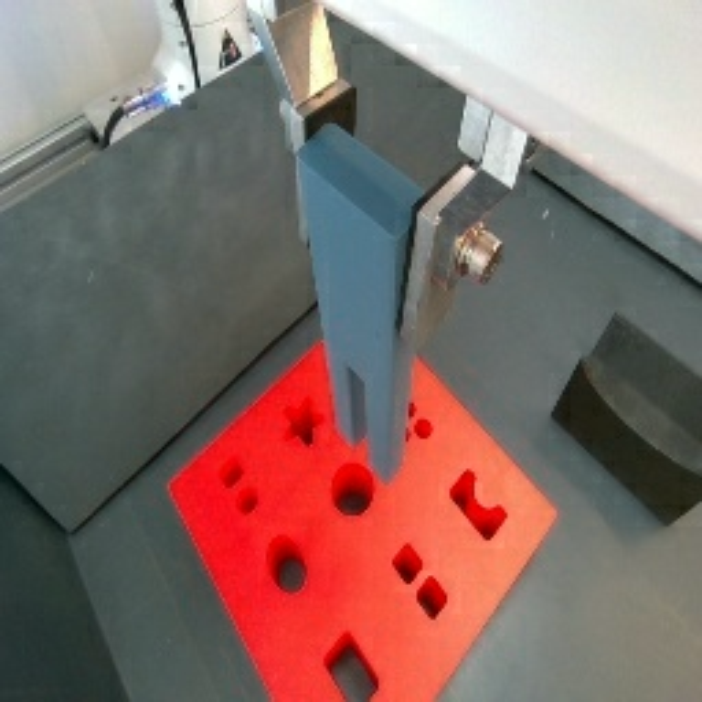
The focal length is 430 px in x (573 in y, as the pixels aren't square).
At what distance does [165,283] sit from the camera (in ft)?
1.372

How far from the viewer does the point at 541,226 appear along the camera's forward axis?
54.7cm

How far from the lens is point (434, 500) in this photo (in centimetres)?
34.6

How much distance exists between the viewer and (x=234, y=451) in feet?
1.227

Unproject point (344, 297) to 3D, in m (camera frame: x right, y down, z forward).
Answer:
(0.001, -0.015, 0.155)

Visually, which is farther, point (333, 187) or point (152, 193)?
point (152, 193)

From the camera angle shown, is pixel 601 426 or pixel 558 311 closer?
pixel 601 426

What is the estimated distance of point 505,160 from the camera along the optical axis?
10.2 centimetres

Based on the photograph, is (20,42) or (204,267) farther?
(20,42)

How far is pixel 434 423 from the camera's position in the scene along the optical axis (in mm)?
376

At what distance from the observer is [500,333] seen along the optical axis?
1.564ft

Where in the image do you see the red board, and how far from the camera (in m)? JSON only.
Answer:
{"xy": [275, 494], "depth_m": 0.355}

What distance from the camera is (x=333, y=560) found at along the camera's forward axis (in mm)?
329

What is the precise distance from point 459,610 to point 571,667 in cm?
10.8

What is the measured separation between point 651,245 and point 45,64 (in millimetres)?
881

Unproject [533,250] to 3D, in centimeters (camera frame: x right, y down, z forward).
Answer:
(23.6, -9.6, 52.9)

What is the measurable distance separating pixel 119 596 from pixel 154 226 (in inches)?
10.02

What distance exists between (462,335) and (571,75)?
42.3 centimetres
